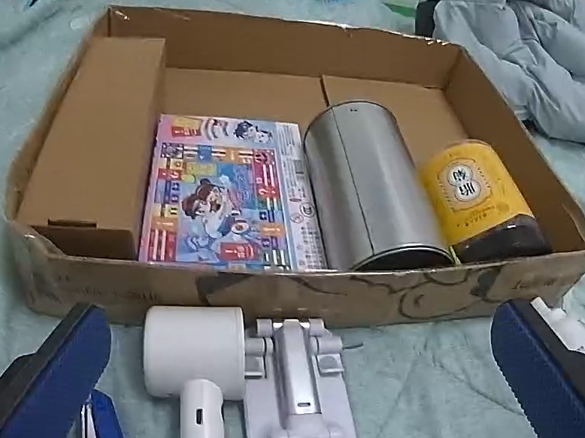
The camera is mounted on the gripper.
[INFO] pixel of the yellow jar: x=478, y=199
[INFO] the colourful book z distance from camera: 358 millimetres
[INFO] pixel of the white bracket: x=298, y=398
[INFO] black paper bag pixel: can't see any black paper bag
